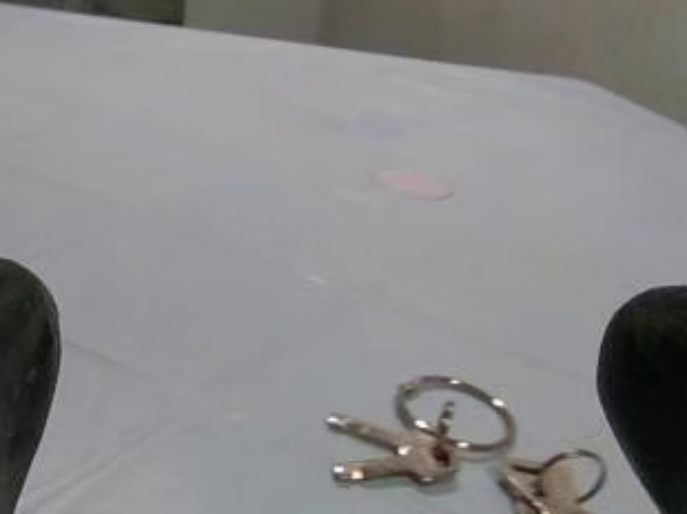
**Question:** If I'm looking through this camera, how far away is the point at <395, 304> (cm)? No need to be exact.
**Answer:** 38 cm, roughly.

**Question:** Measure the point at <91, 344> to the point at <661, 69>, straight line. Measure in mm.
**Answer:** Just about 870 mm.

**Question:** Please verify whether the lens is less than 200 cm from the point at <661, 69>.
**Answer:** Yes

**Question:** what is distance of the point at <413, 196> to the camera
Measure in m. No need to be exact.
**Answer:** I'd estimate 0.51 m.

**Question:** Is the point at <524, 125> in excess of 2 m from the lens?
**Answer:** No

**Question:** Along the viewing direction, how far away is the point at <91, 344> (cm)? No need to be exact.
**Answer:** Somewhere near 30 cm.

